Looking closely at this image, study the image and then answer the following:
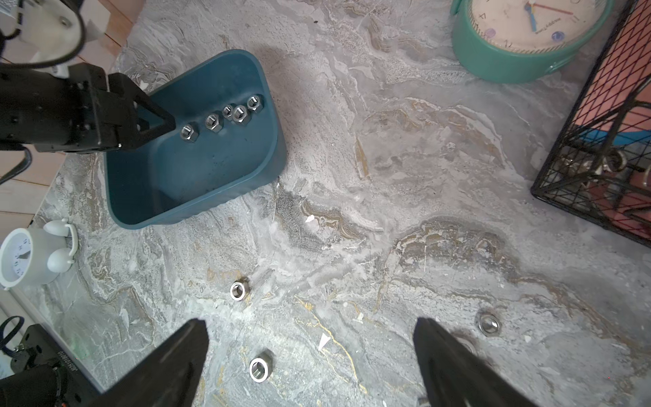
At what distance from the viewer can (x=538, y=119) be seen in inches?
9.71

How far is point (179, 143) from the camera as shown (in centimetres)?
36.1

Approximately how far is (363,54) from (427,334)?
0.326 metres

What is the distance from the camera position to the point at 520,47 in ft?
0.749

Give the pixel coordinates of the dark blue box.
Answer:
(197,211)

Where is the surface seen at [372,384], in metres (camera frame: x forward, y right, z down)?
(0.244, 0.065, 0.184)

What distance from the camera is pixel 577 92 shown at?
9.53 inches

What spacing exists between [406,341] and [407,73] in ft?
0.973

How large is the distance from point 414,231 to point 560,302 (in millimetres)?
139

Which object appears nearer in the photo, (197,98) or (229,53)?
(229,53)

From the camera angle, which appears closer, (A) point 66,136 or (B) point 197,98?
(A) point 66,136

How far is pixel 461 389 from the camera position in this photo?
68 mm

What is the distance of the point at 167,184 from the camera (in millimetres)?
354

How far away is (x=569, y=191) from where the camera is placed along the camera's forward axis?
22.6 cm

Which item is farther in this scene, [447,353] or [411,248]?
[411,248]

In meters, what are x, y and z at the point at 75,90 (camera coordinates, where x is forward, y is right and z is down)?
(0.194, -0.202, -0.088)

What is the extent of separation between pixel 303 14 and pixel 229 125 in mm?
195

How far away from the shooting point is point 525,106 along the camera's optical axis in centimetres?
25.2
